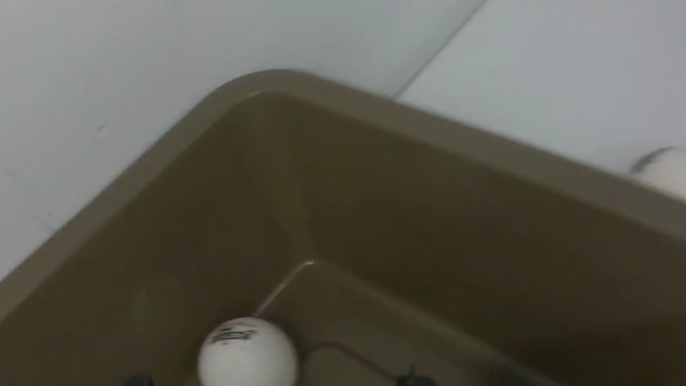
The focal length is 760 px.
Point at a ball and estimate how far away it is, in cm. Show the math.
Position in the image: (248, 362)
Endpoints: (198, 366), (298, 366)
Size in the image = 298 - 198 = 100 px
Actual size: about 4.1 cm
Depth = focal length * actual size / size in the image = 760 * 4.1 / 100 = 31.2 cm
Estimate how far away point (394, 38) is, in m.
0.419
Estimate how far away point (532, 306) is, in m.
0.265
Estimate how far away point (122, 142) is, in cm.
30.5
